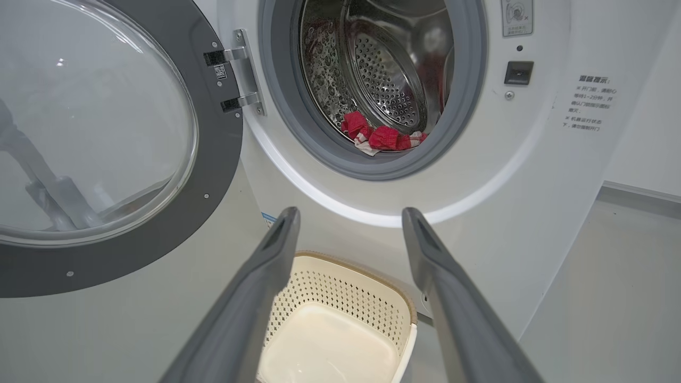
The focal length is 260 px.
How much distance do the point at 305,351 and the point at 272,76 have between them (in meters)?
0.460

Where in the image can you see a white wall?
[649,106]

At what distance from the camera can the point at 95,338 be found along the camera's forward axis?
0.508 m

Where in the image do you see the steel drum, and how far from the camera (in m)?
(383,74), 0.637 m

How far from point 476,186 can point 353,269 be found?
238 mm

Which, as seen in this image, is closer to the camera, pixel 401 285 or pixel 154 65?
pixel 154 65

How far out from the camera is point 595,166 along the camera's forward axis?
21.2 cm

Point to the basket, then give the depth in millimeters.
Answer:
(340, 282), 468 millimeters

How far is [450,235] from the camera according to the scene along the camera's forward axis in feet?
1.095

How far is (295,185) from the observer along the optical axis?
46.3 centimetres

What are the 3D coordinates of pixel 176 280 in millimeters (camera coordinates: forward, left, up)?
(625, 390, -218)

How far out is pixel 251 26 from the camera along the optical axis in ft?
1.171

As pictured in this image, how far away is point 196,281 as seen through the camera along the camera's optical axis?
621 millimetres

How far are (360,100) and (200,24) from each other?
429 millimetres

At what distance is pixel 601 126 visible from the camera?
197 millimetres

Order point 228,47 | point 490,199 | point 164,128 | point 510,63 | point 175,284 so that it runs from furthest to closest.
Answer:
point 175,284, point 228,47, point 164,128, point 490,199, point 510,63

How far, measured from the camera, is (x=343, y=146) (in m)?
0.432

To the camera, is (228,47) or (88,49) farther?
(228,47)

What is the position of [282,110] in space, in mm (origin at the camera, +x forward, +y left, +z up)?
(406, 87, 123)

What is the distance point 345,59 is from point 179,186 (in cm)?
48.3
